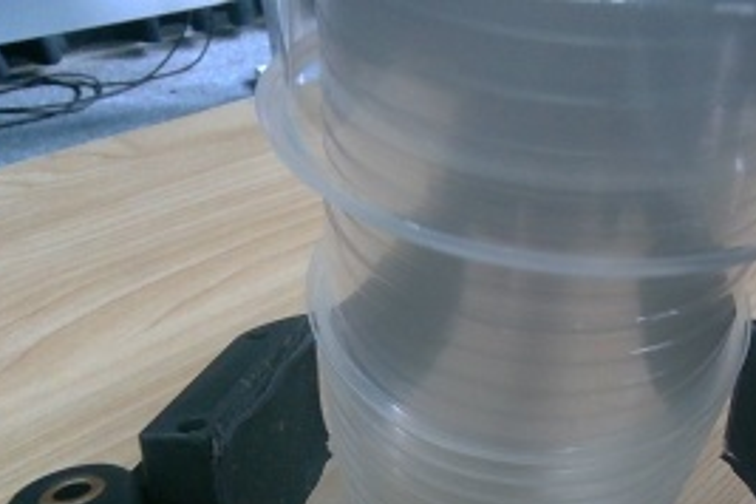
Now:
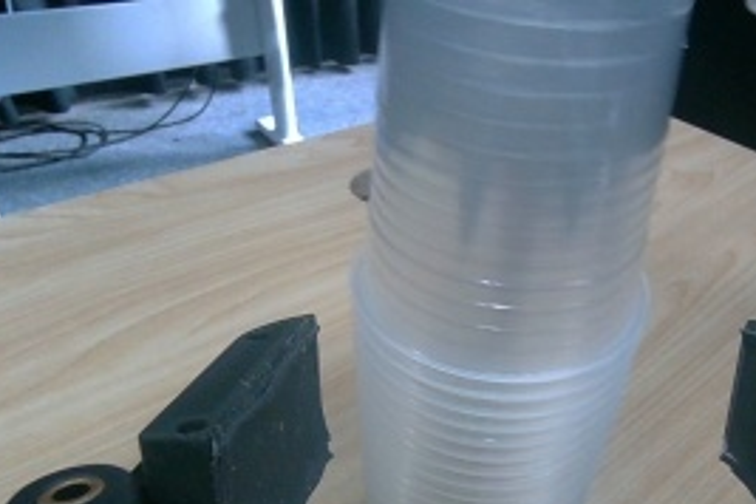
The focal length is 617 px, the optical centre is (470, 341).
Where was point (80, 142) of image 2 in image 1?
[74, 96]
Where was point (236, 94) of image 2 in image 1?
[234, 41]
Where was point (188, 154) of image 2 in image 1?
[186, 106]
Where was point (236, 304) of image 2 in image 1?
[206, 288]
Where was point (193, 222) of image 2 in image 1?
[160, 187]
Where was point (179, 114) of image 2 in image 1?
[176, 64]
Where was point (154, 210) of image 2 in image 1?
[114, 174]
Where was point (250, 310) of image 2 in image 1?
[222, 295]
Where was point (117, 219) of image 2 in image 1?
[71, 186]
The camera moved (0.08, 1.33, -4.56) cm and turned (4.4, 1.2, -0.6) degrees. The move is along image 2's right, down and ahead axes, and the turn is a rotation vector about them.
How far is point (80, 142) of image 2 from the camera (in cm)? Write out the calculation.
Match in image 1: (74, 96)
Lens distortion: small
Corrected for the turn = (74, 96) rotated by (-4.4, -1.2, 0.6) degrees = (69, 142)
Parallax in x = 69 - 80 = -11 px
Pixels from centre = 69 - 470 = -401 px
Depth = (focal length × move right - pixels from centre × move ahead) / parallax = (617 × 0.08 - (-401) × (-4.56)) / (-11) = (49.36 - 1828.56) / (-11) = -1779.2 / (-11) = 161.7 cm
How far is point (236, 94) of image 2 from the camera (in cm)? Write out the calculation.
Match in image 1: (234, 41)
Lens distortion: small
Corrected for the turn = (234, 41) rotated by (-4.4, -1.2, 0.6) degrees = (230, 93)
Parallax in x = 230 - 236 = -6 px, too small to triangulate
Depth by eye ≈ 195.8 cm
